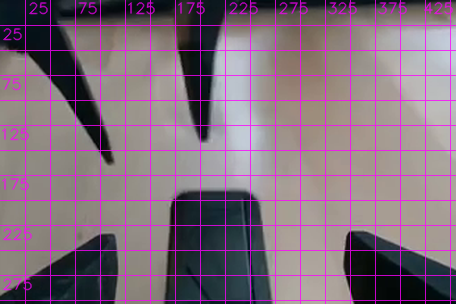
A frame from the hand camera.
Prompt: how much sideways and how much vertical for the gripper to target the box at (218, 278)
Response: Left: 0.1 centimeters, then down: 1.4 centimeters

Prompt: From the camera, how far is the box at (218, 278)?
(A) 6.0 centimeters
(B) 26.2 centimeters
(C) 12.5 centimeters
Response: (C)

